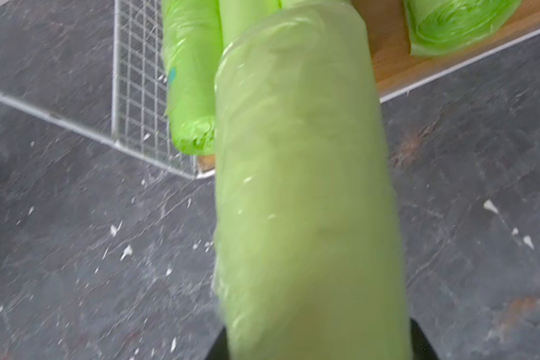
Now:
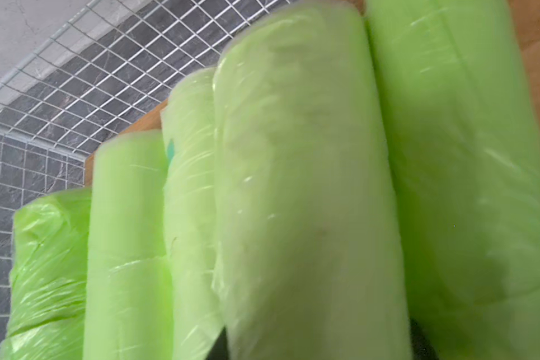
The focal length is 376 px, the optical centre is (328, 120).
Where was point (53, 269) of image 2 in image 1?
[195, 3]
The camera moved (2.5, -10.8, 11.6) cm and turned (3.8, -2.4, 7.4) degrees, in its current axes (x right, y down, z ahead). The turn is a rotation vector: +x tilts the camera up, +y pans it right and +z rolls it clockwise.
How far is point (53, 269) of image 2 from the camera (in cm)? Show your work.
In image 1: (195, 3)
Lens distortion: small, but non-square pixels can throw off triangulation
Estimated depth: about 16.7 cm
